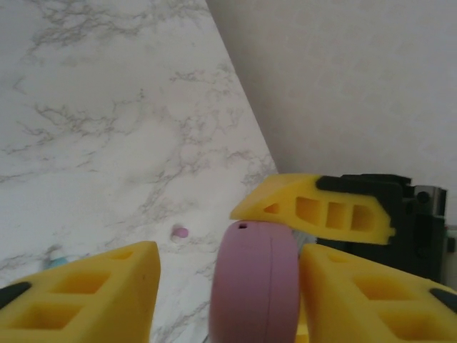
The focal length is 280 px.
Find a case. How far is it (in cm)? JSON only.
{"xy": [253, 286], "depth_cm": 7.8}
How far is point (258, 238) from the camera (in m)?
0.091
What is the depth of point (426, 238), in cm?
12.2
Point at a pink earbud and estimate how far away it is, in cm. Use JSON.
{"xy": [180, 231], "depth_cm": 39.4}
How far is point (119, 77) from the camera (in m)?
0.379
